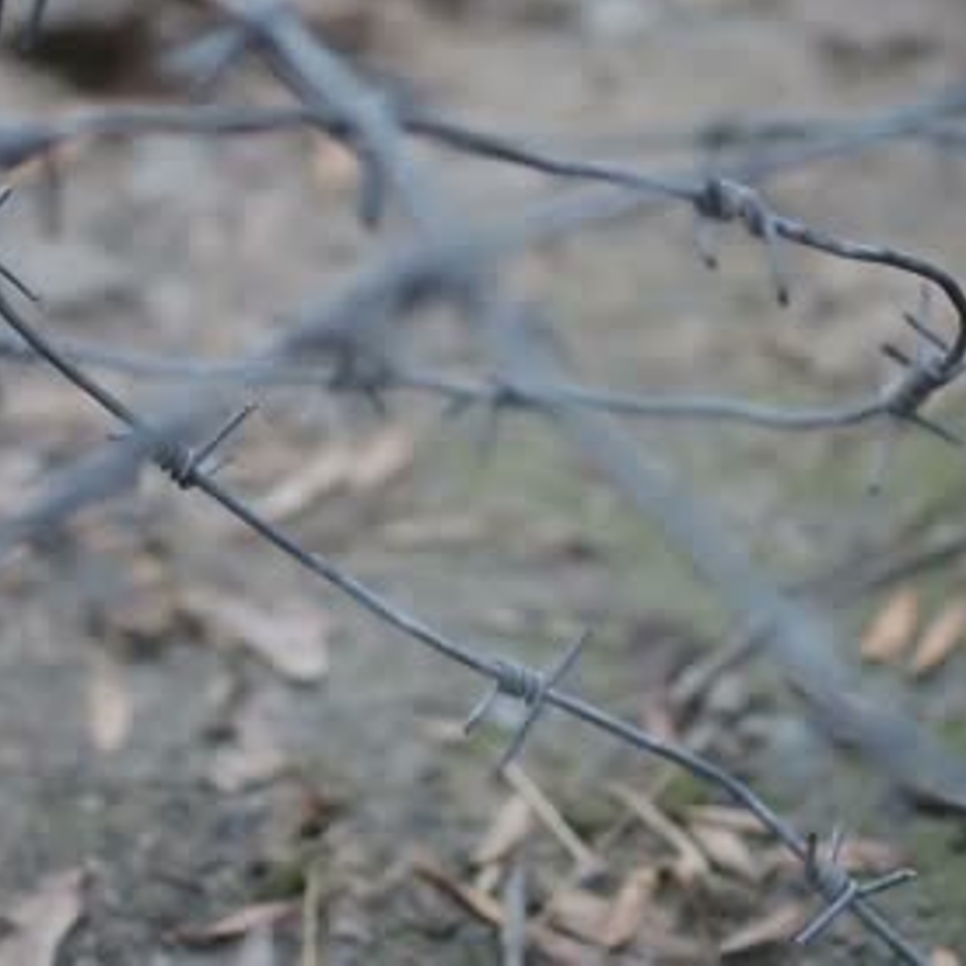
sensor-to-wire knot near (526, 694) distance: 47 cm
